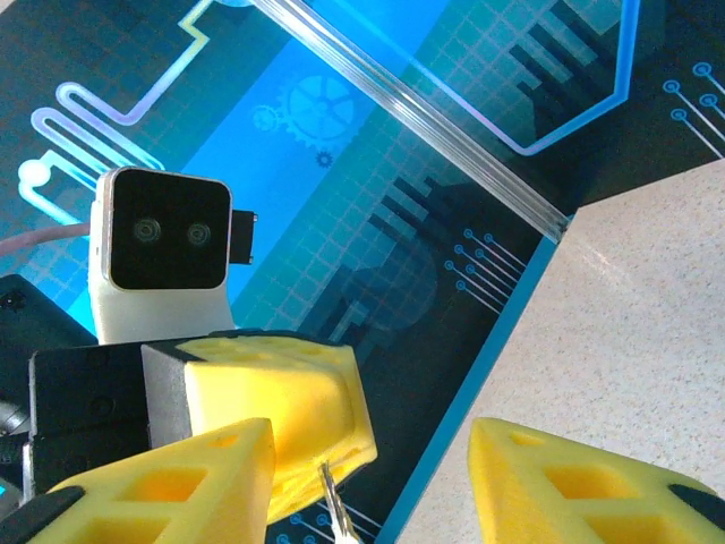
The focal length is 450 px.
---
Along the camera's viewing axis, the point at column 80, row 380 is 13.2 cm out.
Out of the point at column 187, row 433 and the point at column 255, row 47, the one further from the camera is the point at column 255, row 47.
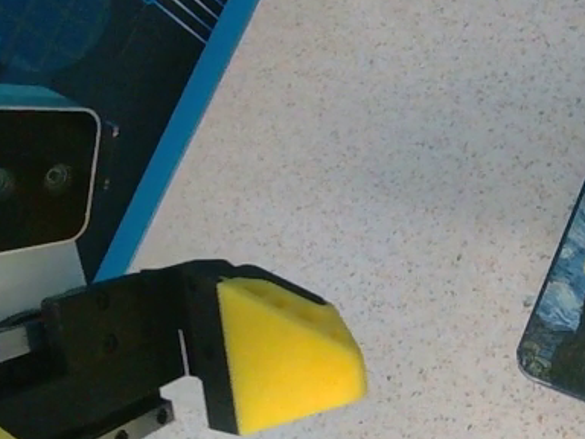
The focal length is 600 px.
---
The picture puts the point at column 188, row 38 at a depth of 79.7 cm.
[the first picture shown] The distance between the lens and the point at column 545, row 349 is 64.0 cm.
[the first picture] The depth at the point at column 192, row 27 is 74.5 cm.
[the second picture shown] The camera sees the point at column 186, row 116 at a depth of 77.6 cm.
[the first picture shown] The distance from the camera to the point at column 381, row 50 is 76.3 cm.
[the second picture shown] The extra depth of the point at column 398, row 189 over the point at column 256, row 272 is 28.4 cm.
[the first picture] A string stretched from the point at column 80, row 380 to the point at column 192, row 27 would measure 79.0 cm.
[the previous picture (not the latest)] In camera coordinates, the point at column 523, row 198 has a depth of 85.0 cm.
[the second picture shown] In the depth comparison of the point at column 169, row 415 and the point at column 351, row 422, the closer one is the point at column 169, row 415.
